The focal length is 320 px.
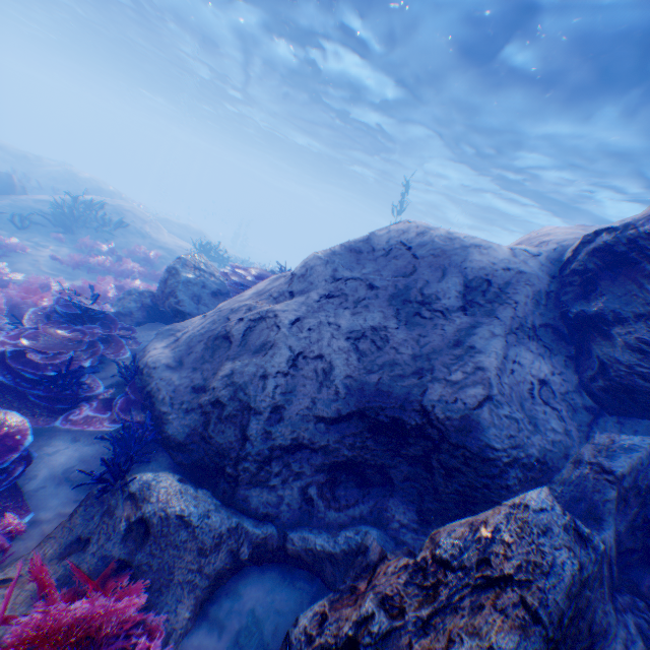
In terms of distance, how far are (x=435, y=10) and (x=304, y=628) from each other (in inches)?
548

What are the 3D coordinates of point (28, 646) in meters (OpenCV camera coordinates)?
(-1.85, 2.01, 2.03)

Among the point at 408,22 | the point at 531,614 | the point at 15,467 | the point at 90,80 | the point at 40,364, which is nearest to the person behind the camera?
the point at 531,614

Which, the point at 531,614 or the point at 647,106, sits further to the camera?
the point at 647,106

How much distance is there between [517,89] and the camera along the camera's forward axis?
11.3 metres

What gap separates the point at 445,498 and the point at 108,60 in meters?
43.8

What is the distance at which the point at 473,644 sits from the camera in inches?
73.9

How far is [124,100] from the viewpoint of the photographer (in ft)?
159

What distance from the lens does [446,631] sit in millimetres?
1989

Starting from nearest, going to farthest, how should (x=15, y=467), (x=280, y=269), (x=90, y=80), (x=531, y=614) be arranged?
(x=531, y=614)
(x=15, y=467)
(x=280, y=269)
(x=90, y=80)

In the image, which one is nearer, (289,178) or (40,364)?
(40,364)

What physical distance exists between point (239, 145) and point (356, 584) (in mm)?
51214

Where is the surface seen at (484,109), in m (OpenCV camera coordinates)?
(6.45, -8.70, 13.10)

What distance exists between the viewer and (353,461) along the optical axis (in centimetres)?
411

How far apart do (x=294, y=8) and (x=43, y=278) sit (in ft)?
42.1

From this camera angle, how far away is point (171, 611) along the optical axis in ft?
9.38

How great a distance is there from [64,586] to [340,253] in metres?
4.83

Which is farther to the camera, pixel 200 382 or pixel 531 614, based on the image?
pixel 200 382

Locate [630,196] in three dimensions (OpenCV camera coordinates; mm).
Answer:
(13895, -5849, 14797)

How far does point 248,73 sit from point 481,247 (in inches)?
855

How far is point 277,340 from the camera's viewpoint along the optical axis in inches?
166

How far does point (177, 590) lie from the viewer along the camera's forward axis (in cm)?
298

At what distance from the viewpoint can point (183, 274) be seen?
6609 mm
